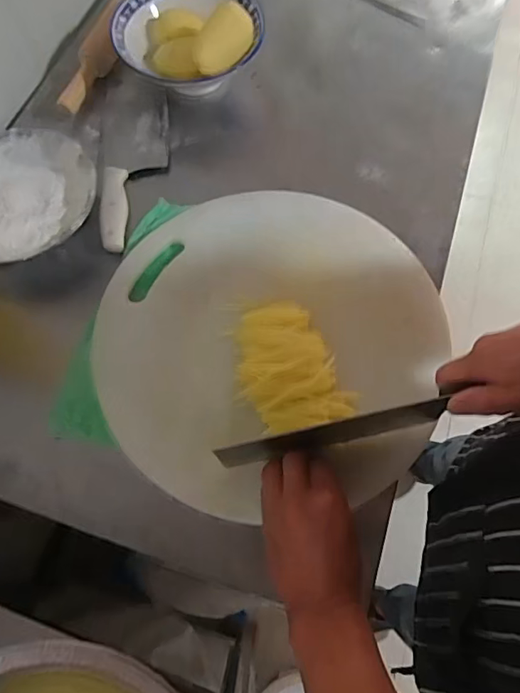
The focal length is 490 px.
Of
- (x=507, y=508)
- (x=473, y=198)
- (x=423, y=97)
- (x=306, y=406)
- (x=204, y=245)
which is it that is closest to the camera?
(x=507, y=508)

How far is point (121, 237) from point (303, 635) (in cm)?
43.6

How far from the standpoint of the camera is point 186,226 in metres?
0.57

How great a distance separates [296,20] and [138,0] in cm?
23.6

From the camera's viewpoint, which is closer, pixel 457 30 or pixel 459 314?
pixel 457 30

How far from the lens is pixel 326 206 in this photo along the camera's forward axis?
580 mm

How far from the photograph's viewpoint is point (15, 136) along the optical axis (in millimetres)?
582

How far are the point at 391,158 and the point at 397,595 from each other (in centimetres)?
95.4

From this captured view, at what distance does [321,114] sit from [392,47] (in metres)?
0.16

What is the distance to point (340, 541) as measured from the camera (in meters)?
0.37

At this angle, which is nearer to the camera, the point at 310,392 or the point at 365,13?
the point at 310,392

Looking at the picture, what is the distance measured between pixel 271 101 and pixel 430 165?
239 mm

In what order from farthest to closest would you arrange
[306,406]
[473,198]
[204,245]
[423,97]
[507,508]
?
[473,198] → [423,97] → [204,245] → [306,406] → [507,508]

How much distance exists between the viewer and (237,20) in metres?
0.59

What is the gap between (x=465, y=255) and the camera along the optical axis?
1.68m

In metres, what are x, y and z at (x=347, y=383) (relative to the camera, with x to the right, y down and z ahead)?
(0.089, 0.037, 0.497)

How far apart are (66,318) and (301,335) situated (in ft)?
1.29

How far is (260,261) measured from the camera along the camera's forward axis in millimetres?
557

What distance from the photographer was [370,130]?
65.6cm

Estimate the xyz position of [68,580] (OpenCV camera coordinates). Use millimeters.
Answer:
(-371, 454, 972)

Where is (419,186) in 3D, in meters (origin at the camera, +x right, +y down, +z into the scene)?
(0.205, -0.206, 0.618)

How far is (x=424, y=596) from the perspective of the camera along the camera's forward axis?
0.54 meters

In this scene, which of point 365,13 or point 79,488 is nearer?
point 79,488
